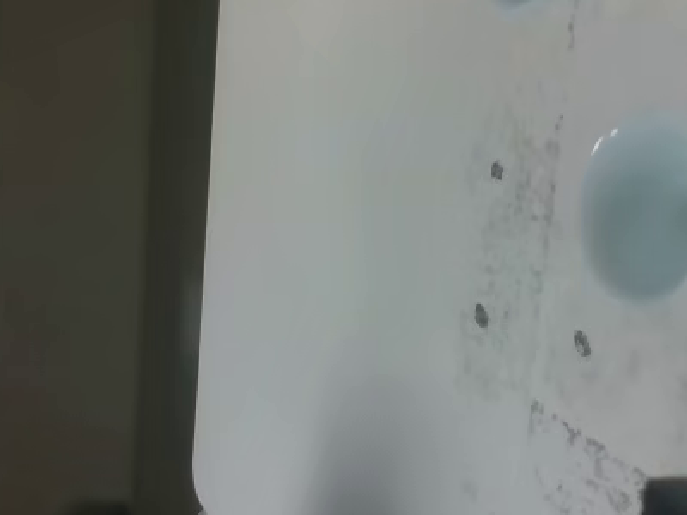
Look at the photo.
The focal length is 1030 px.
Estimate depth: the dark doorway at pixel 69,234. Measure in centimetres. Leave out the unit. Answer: 140.1
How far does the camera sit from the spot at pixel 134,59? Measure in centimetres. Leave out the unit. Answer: 140.6
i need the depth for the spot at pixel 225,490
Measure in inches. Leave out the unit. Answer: 30.9
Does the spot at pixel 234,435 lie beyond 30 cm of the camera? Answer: yes
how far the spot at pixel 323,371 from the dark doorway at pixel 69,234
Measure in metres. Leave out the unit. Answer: 0.869
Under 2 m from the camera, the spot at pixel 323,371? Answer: yes
